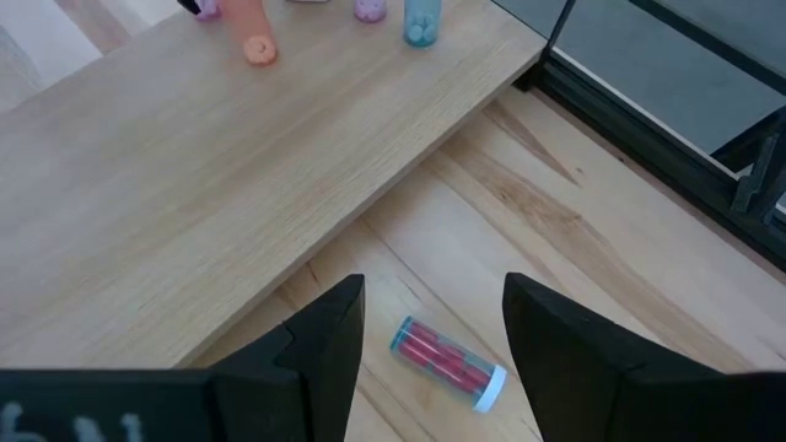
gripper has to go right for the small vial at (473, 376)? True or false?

true

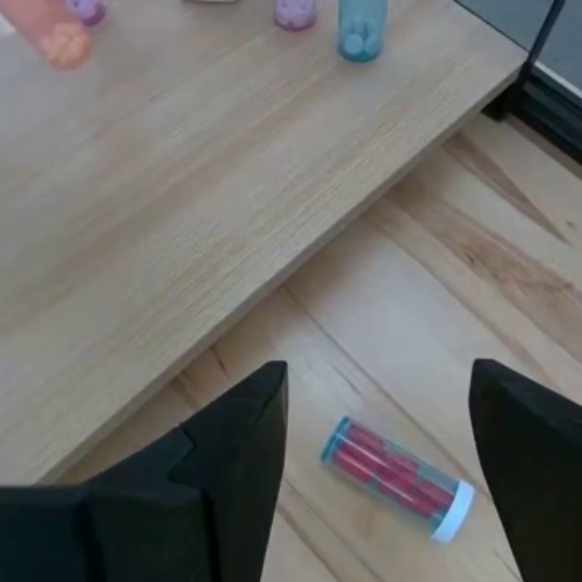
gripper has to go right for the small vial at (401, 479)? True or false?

true

